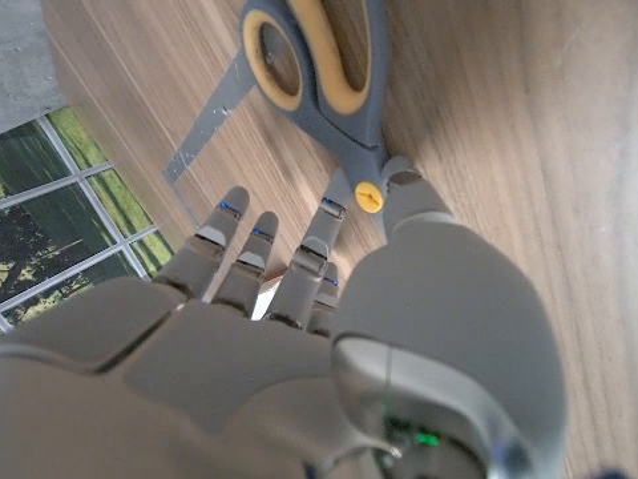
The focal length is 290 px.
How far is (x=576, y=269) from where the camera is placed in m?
0.13

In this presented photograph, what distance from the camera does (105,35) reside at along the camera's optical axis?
11.78 inches

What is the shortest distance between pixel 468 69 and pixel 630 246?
8.7 cm

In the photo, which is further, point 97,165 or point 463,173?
point 97,165

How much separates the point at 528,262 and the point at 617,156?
5.3 centimetres

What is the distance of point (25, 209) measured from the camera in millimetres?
505

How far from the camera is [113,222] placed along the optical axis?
57.6 cm

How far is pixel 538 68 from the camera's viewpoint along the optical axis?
0.10 metres

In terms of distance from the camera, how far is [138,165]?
1.488ft

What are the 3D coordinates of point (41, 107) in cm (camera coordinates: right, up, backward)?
(-48.1, 21.1, -52.8)

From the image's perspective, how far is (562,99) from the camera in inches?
3.99

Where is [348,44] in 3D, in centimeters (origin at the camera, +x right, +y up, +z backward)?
(1.3, 7.9, -13.3)

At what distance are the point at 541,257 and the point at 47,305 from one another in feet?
2.26

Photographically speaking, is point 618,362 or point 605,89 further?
point 618,362

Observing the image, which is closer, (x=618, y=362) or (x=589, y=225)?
(x=589, y=225)

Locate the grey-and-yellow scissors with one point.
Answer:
(317, 60)

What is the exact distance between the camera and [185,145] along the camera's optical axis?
0.31 meters

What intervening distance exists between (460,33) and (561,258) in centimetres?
9.7
